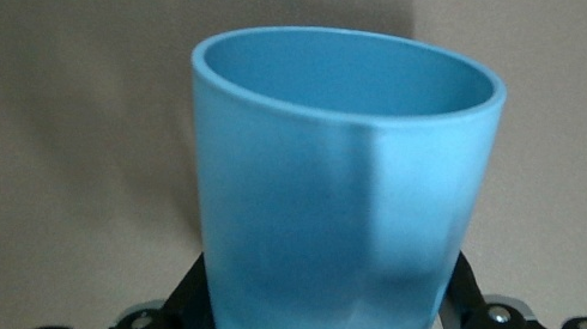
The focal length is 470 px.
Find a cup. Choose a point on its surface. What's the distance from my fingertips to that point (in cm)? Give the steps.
Where the fingertips would meet: at (333, 268), depth ~ 16.4 cm
Cup: at (343, 140), depth ~ 9.2 cm
Forward = object depth - fingertip depth = 9.2 - 16.4 = -7.2 cm
Right of the fingertips ~ 0.7 cm
Down from the fingertips ~ -5.2 cm
Total distance = sqrt(forward**2 + right**2 + down**2) = sqrt((-7.2)**2 + 0.7**2 + (-5.2)**2) = 8.9 cm
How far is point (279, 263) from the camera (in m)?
0.106
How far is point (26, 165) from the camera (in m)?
0.157
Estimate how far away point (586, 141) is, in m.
0.186
